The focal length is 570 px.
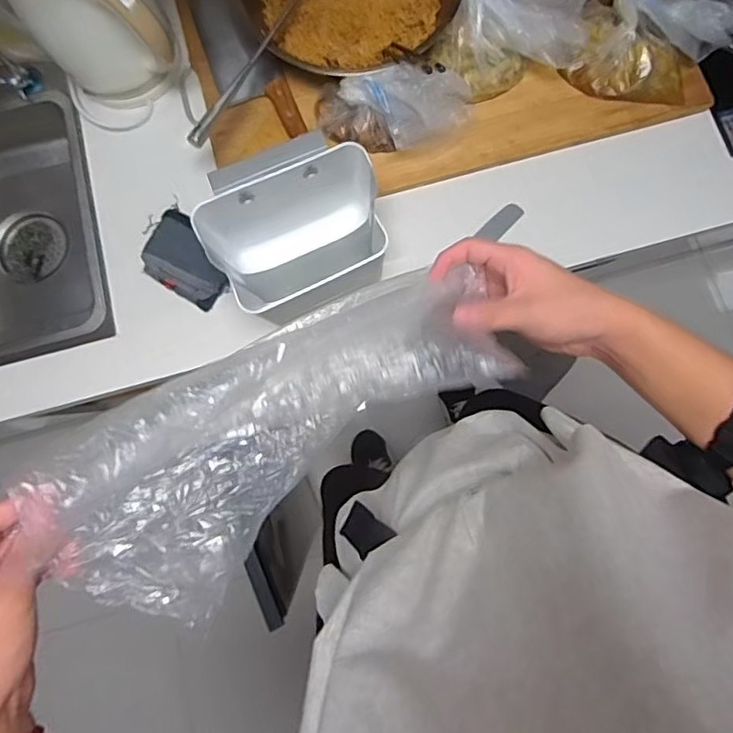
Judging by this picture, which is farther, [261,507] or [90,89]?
[90,89]

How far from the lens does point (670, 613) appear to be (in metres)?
0.277

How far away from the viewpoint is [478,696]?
299 mm

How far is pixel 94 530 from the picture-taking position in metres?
0.410

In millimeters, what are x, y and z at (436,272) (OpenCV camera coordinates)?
(57, -81, 458)

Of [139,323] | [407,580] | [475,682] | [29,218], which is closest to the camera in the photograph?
[475,682]

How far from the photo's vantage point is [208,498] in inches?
16.46

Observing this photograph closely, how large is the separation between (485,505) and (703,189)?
103.1 centimetres

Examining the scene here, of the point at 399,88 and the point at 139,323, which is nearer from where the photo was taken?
the point at 399,88

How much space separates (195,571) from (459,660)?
200 mm

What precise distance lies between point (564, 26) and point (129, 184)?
637 millimetres

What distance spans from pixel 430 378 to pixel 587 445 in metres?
0.104

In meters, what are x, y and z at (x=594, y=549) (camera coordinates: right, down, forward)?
(0.105, 0.079, 0.287)

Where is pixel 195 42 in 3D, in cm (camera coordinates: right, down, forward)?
(-25.6, -48.5, 76.3)

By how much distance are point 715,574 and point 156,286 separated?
0.702 metres

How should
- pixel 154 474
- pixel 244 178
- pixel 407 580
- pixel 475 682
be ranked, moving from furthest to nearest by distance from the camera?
pixel 244 178
pixel 154 474
pixel 407 580
pixel 475 682

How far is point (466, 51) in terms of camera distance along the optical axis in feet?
2.301

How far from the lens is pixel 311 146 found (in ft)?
1.864

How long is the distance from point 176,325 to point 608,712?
2.265ft

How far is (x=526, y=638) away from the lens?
1.016ft

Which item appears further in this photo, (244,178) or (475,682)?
(244,178)

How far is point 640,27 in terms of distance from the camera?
2.328 feet

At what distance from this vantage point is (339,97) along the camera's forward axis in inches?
26.87
